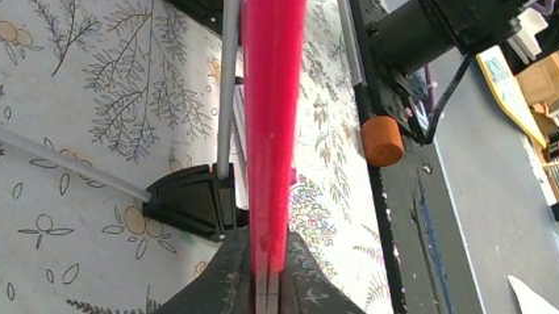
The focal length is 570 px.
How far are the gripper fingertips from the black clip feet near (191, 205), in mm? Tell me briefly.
The black clip feet near (191, 205) is located 102 mm from the end effector's fingertips.
